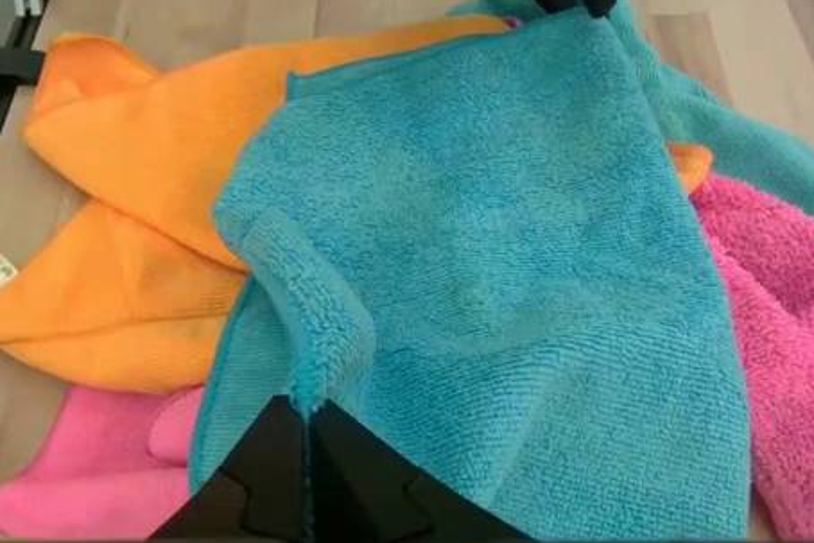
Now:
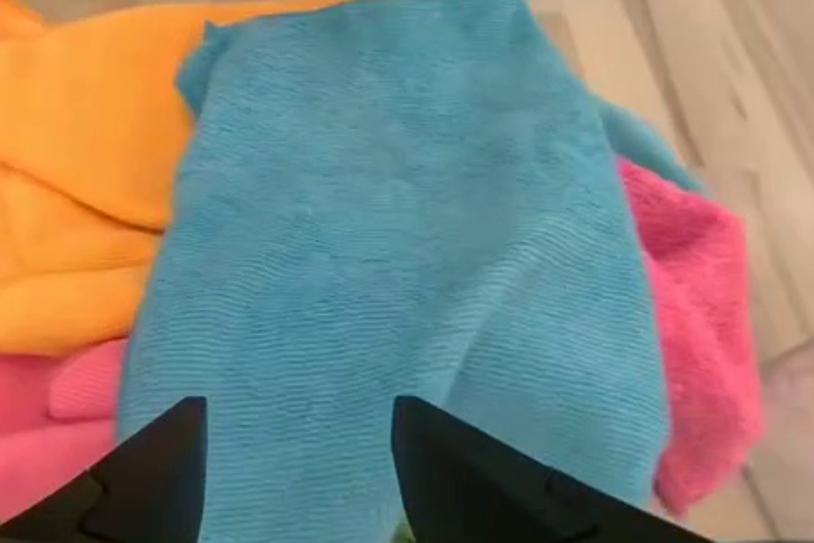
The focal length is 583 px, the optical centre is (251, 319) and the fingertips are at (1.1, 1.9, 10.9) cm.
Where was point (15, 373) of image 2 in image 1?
[123, 410]
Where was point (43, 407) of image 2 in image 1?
[145, 444]
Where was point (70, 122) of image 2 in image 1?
[176, 168]
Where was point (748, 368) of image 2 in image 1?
out of view
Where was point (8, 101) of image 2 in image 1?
[121, 150]
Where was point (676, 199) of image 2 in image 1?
out of view
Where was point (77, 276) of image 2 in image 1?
[179, 320]
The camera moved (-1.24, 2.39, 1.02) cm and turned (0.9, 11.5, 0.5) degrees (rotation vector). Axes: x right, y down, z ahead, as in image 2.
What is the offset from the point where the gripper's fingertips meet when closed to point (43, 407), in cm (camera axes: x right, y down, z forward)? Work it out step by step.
In image 1: (145, 444)
Lens distortion: small
With the camera's turn undone = (145, 444) rotated by (-0.9, -11.5, -0.5) degrees = (18, 463)
Shift in y = 463 - 407 = 56 px
Pixels from centre = 463 - 319 = 144 px
Depth = (focal length × move down - pixels from centre × move ahead) / shift = (583 × 2.39 - 144 × 1.02) / 56 = (1393.37 - 146.88) / 56 = 1246.49 / 56 = 22.3 cm
Right of the camera = (x - centre x) × depth / focal length = (43 - 251) × 22.3 / 583 = -8.0 cm
Down from the camera = (y - centre y) × depth / focal length = (407 - 319) × 22.3 / 583 = 3.4 cm
From the fingertips = (right, down, depth) - fingertips = (-8.0, 3.4, 22.3) - (1.1, 1.9, 10.9) = (-9.1, 1.5, 11.4) cm
If I closed now, would that point be between the fingertips? no
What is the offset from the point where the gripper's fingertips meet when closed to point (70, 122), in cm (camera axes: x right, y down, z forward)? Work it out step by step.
In image 1: (176, 168)
Lens distortion: small
With the camera's turn undone = (176, 168) rotated by (-0.9, -11.5, -0.5) degrees = (51, 172)
Shift in y = 172 - 122 = 50 px
Pixels from centre = 172 - 319 = -147 px
Depth = (focal length × move down - pixels from centre × move ahead) / shift = (583 × 2.39 - (-147) × 1.02) / 50 = (1393.37 - (-149.94)) / 50 = 1543.31 / 50 = 30.9 cm
Right of the camera = (x - centre x) × depth / focal length = (70 - 251) × 30.9 / 583 = -9.6 cm
Down from the camera = (y - centre y) × depth / focal length = (122 - 319) × 30.9 / 583 = -10.4 cm
From the fingertips = (right, down, depth) - fingertips = (-9.6, -10.4, 30.9) - (1.1, 1.9, 10.9) = (-10.7, -12.3, 20.0) cm
If I closed now, would that point be between the fingertips? no
